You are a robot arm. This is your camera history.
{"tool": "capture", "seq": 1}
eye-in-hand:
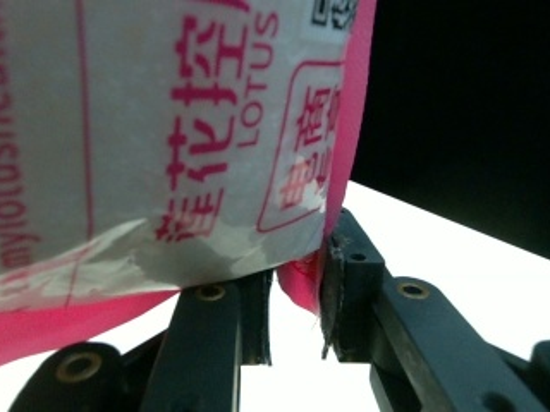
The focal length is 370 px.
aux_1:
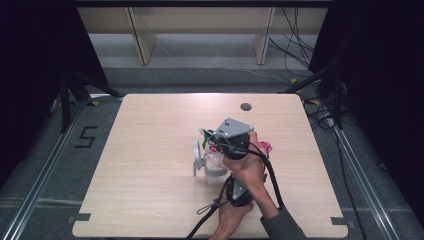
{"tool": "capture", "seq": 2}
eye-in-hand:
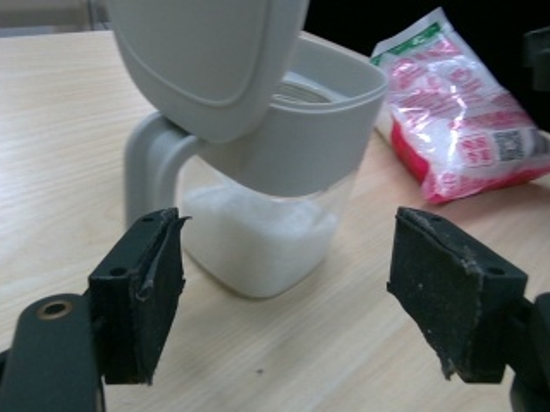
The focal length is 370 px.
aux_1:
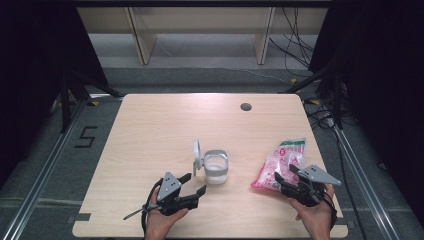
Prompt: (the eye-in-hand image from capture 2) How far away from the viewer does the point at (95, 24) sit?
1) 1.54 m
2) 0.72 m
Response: 1) 1.54 m

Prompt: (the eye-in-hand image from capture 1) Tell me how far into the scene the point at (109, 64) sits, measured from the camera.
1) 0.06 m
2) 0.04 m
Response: 2) 0.04 m

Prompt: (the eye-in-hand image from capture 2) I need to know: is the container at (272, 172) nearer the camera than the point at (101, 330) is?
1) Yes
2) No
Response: 2) No

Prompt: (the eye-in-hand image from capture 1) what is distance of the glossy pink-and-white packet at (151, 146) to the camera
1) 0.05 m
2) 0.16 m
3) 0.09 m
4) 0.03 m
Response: 1) 0.05 m

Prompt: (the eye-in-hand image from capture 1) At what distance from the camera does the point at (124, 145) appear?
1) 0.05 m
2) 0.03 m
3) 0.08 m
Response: 1) 0.05 m

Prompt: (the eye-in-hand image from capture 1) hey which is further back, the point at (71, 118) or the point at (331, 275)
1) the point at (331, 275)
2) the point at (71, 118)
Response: 1) the point at (331, 275)

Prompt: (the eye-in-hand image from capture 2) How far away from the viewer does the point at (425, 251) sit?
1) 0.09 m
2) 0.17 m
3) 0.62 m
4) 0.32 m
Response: 1) 0.09 m

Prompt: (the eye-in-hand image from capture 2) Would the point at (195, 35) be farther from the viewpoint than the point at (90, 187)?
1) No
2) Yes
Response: 1) No

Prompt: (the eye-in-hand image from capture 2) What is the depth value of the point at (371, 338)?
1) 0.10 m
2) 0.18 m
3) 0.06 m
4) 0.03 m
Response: 2) 0.18 m

